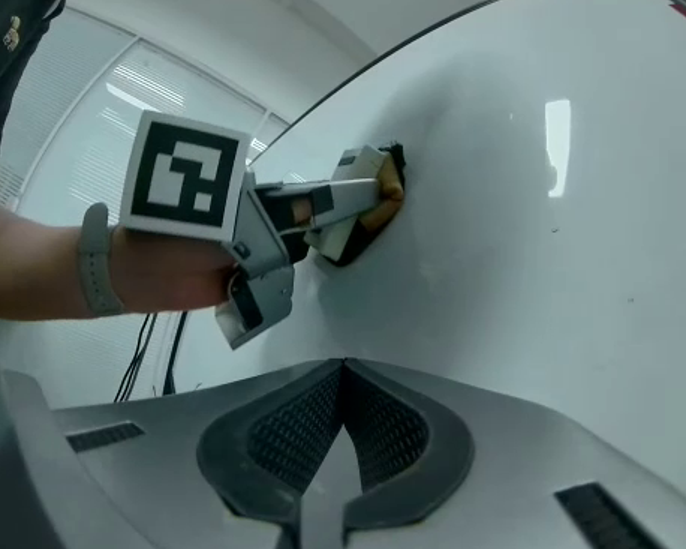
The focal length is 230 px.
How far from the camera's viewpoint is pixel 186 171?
0.10 meters

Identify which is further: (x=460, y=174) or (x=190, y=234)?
(x=460, y=174)

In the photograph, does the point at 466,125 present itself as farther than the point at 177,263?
Yes

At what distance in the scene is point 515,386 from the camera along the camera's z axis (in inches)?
3.64

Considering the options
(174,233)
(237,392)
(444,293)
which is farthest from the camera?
(444,293)

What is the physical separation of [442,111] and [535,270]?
0.19 metres

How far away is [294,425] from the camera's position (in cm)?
7.5

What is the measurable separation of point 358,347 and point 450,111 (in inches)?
9.53

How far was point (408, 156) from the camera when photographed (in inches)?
8.08

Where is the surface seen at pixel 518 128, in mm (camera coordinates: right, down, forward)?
(136, -109, 123)

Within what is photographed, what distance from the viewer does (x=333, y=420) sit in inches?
3.93

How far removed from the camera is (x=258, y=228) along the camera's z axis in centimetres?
13.3

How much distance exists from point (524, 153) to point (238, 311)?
231 millimetres

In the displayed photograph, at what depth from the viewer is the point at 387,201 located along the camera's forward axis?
186 mm

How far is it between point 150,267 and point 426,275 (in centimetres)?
17.9

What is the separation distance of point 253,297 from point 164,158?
0.10 meters

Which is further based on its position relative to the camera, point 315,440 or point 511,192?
point 511,192

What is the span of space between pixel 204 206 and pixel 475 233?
0.542ft

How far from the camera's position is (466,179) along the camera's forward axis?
5.88 inches

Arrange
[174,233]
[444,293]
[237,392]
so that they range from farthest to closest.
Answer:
[444,293] > [174,233] > [237,392]

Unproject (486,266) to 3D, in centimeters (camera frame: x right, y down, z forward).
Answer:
(8.7, -0.3, 12.4)

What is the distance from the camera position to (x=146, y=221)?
0.09 meters

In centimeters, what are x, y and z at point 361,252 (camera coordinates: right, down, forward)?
(1.7, -2.0, 20.9)
